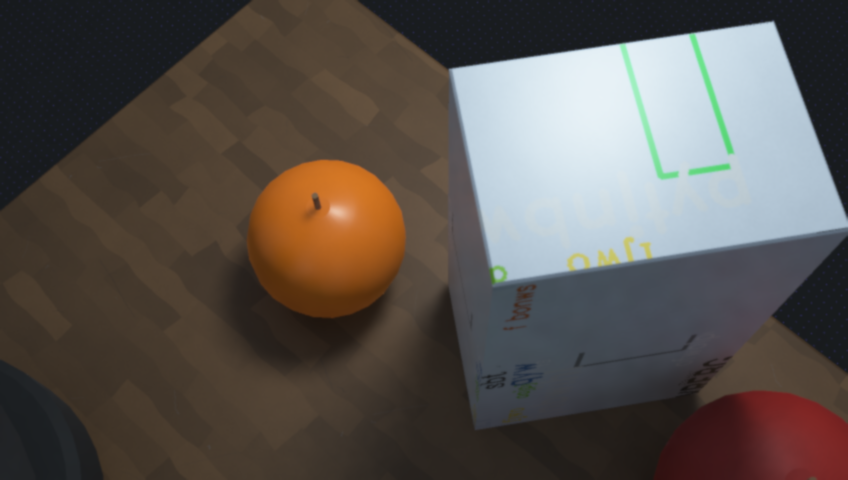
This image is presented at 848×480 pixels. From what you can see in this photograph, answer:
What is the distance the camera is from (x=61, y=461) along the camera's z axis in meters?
0.358

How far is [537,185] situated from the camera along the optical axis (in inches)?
9.96

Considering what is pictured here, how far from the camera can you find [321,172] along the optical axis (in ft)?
1.247

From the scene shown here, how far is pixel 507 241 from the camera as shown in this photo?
0.809 ft

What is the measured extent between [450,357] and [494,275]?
169 millimetres

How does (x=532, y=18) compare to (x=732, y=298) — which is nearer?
(x=732, y=298)

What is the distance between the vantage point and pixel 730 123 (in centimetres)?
25.9

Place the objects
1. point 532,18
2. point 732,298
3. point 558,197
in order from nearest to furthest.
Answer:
point 558,197 → point 732,298 → point 532,18

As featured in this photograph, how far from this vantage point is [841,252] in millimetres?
1067

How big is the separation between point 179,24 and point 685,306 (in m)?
1.043

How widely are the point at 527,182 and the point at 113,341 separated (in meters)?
0.234

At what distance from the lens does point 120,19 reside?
47.79 inches

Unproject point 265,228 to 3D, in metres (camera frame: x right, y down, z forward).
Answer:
(-0.062, -0.004, 0.374)

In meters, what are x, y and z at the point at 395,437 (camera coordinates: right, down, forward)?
(-0.012, 0.081, 0.394)

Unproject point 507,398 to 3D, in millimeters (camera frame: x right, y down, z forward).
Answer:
(31, 58, 353)

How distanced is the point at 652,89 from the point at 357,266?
0.148 metres

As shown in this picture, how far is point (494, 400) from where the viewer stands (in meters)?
0.353

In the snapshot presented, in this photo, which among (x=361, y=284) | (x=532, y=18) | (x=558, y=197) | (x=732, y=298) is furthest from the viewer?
(x=532, y=18)

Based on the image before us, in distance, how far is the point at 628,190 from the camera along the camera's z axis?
25.2 cm

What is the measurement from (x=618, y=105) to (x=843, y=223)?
0.065 m

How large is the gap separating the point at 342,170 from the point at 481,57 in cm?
82.8

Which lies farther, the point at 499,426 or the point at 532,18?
the point at 532,18

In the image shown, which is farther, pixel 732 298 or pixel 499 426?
pixel 499 426
